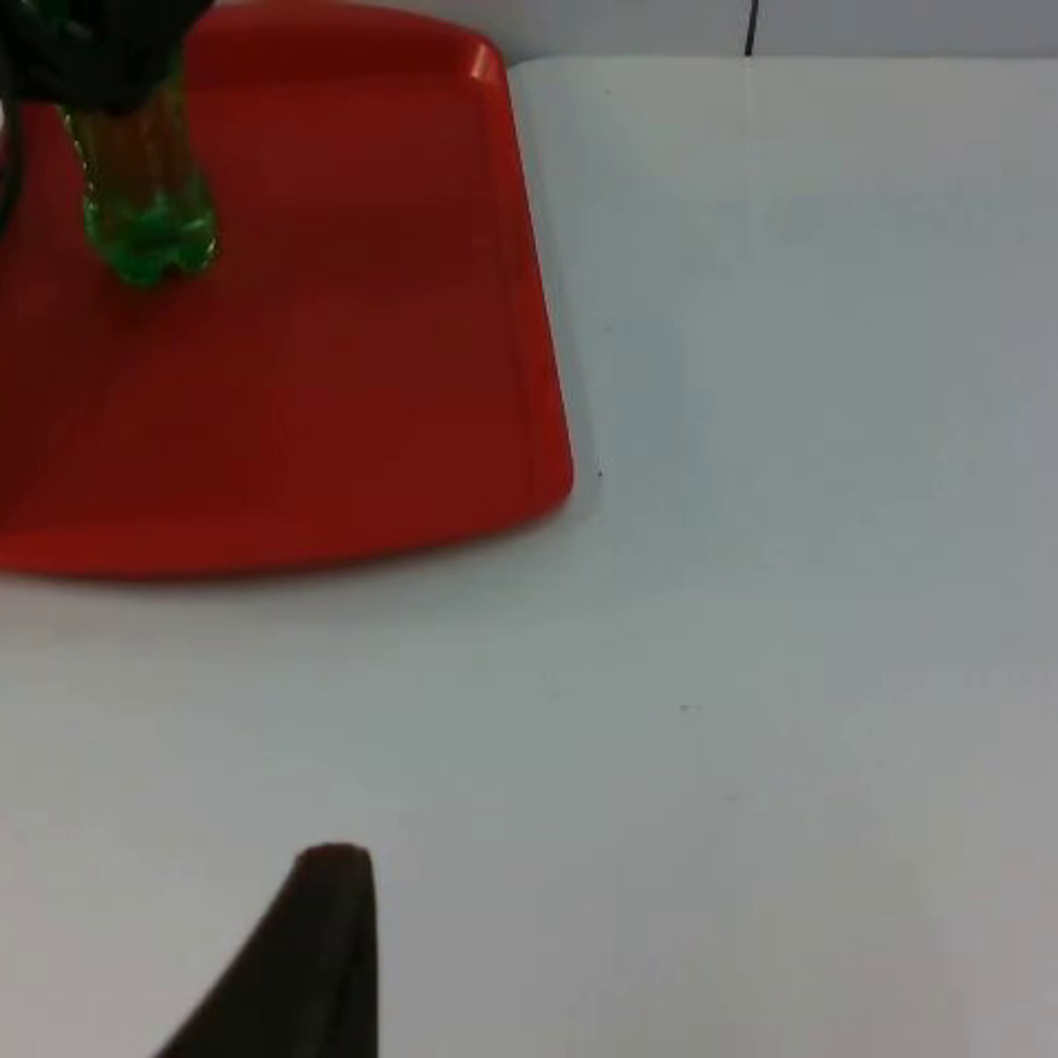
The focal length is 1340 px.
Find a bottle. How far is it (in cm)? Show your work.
Pixel: (150, 210)
Opposite edges: (86, 185), (198, 161)
Size in the image = √((198 − 86)² + (185 − 161)²) = 115 px
Real size ≈ 4.9 cm
Distance from the camera = focal length × real size ÷ size in the image = 1340 × 4.9 ÷ 115 = 57.1 cm
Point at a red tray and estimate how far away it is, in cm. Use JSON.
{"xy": [340, 397], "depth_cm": 55.8}
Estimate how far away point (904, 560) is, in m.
0.493
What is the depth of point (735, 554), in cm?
49.9
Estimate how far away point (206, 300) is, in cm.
60.2
